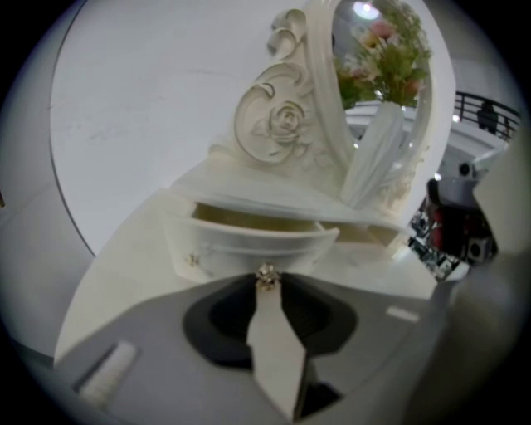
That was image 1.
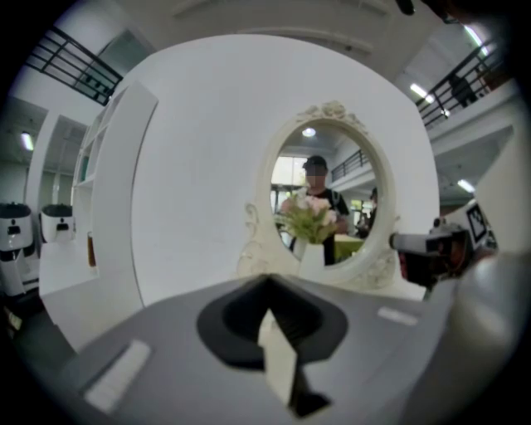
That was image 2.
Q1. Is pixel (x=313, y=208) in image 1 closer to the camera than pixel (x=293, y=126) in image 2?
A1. yep

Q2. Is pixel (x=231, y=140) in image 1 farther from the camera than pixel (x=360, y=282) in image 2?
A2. nope

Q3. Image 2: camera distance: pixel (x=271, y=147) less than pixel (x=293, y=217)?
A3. nope

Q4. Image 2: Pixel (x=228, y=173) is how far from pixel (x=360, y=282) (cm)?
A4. about 66.9 cm

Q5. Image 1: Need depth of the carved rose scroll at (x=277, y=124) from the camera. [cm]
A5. about 17.1 cm

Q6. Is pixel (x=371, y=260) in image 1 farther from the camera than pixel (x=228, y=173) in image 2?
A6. nope

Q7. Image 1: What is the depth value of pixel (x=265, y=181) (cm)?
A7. about 18.2 cm

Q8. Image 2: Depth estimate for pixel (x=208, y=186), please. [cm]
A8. about 46.7 cm

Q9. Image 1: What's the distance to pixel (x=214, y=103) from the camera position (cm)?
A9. about 16.6 cm

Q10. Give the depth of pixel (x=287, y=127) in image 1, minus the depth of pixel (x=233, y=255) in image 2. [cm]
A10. -27.7 cm

